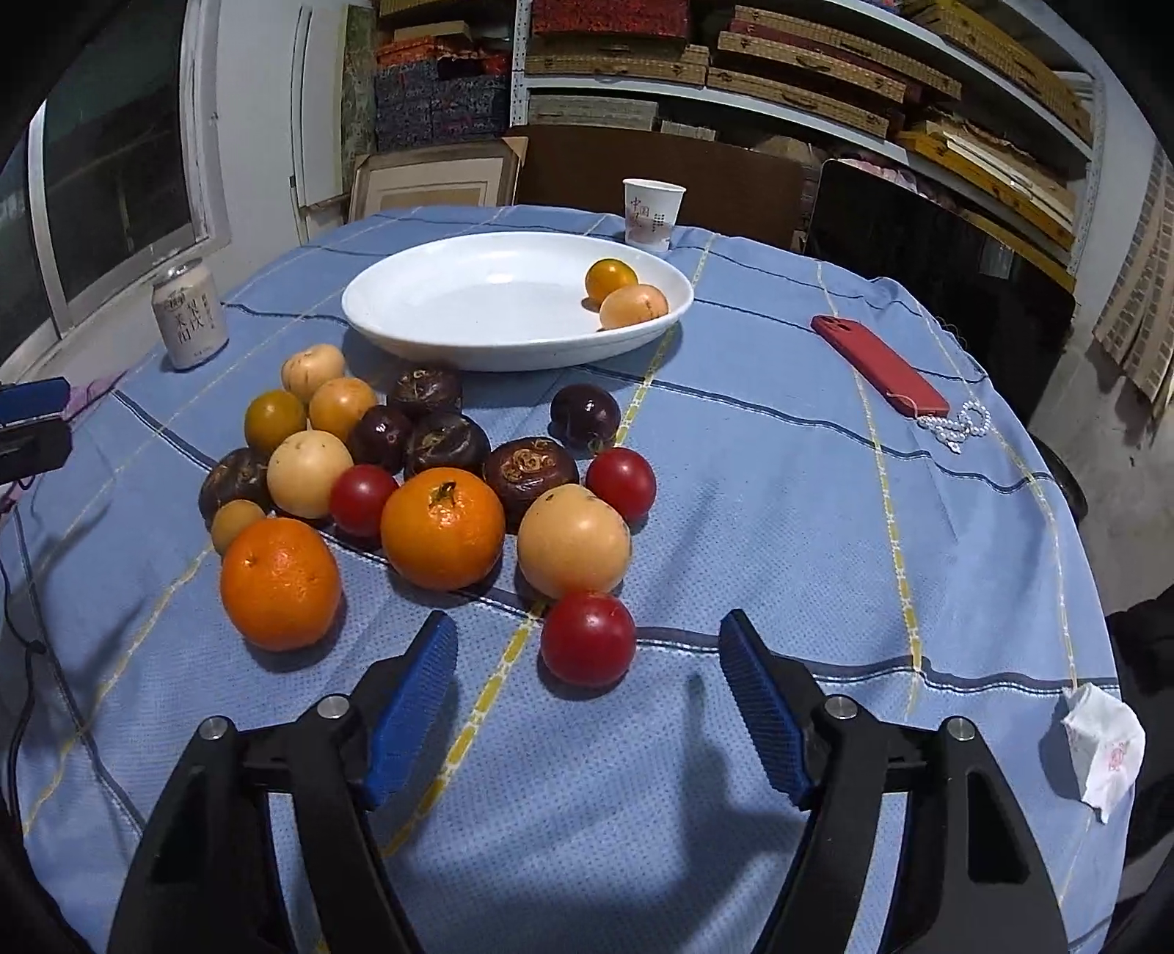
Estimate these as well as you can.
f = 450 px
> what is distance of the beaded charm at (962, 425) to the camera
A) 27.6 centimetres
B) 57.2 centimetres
A) 27.6 centimetres
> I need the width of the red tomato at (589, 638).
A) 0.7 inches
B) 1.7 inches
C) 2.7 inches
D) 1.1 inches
D) 1.1 inches
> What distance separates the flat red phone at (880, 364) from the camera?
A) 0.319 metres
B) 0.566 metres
A) 0.319 metres
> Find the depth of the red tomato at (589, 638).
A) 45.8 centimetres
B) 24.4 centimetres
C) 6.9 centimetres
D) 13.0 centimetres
D) 13.0 centimetres
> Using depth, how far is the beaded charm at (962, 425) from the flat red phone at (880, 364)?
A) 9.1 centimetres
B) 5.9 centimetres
A) 9.1 centimetres
